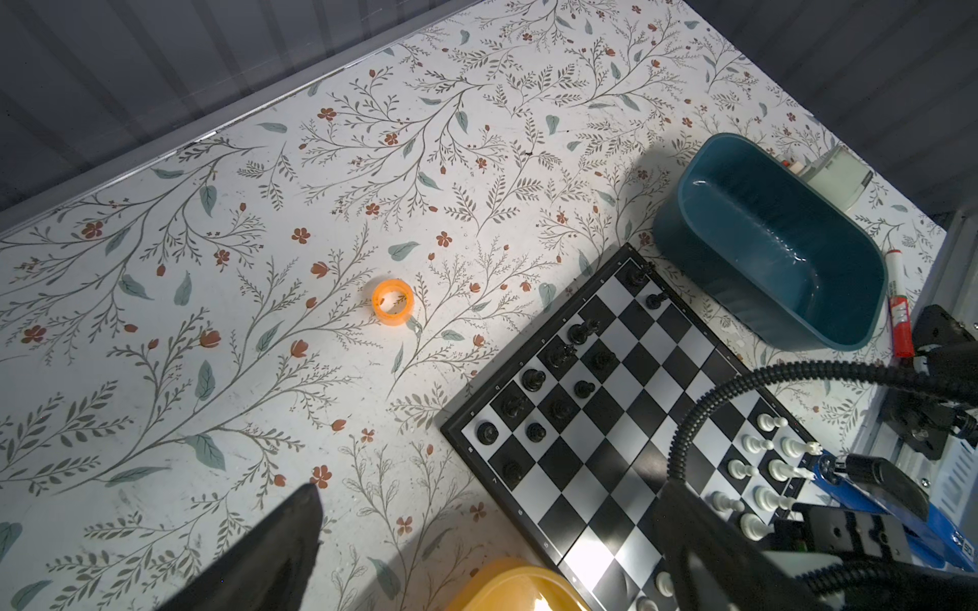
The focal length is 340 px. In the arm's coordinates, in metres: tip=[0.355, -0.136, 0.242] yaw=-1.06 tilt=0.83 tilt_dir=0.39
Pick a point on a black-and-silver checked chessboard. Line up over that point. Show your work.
Black-and-silver checked chessboard: pixel (625, 423)
Going straight down, the gripper lands at: (451, 462)
Offset right in the picture: about 0.163 m
Offset up in the picture: about 0.030 m
Picture right, in the arm's axes = (cos(yaw), sin(yaw)) = (cos(-1.06), sin(-1.06)) = (0.489, -0.872)
Picture up, in the arm's axes = (-sin(yaw), cos(yaw)) = (0.872, 0.489)
Move = offset right * picture right + offset up * picture up = 0.163 * (0.489, -0.872) + 0.030 * (0.872, 0.489) = (0.106, -0.127) m
New position = tip + move = (0.355, -0.136) + (0.106, -0.127) = (0.461, -0.263) m
Length of the move = sqrt(0.106^2 + (-0.127)^2) = 0.165 m
Lined up before the move (within 0.02 m)? 0.165 >= 0.02, so no
